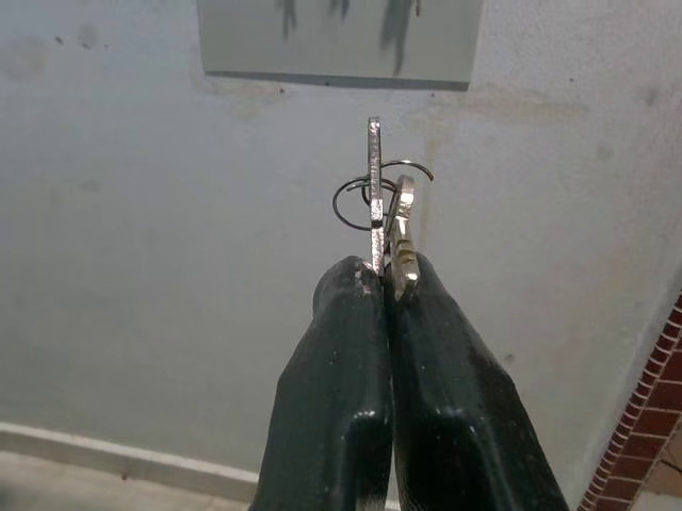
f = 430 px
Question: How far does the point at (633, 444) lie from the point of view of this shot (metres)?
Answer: It's roughly 0.607 metres from the lens.

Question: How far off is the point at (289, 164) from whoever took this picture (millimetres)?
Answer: Around 530 millimetres.

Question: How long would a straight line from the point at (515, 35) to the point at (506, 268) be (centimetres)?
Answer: Roughly 26.5 centimetres in a straight line.

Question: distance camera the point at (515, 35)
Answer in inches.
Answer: Depth: 16.6 inches.

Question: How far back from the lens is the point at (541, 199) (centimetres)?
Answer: Roughly 49.1 centimetres.

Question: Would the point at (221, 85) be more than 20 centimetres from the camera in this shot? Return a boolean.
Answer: True

